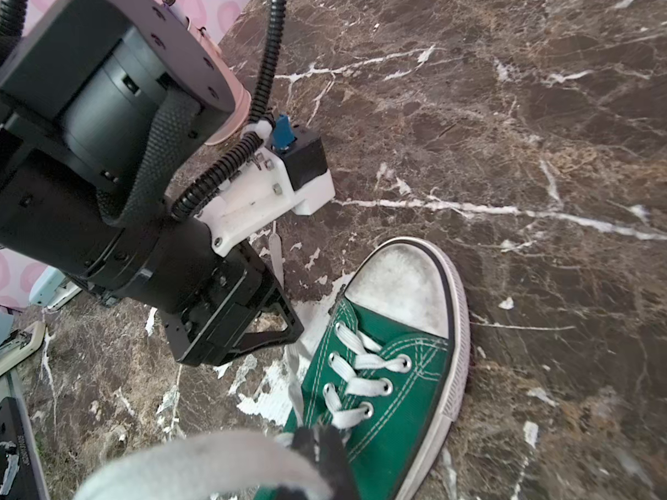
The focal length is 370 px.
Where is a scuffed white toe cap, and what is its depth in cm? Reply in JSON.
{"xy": [395, 286], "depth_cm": 23.1}
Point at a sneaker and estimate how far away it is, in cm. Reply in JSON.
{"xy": [388, 364], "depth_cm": 21.1}
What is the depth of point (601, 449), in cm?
18.3
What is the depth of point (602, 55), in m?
0.275
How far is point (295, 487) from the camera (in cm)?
7.2
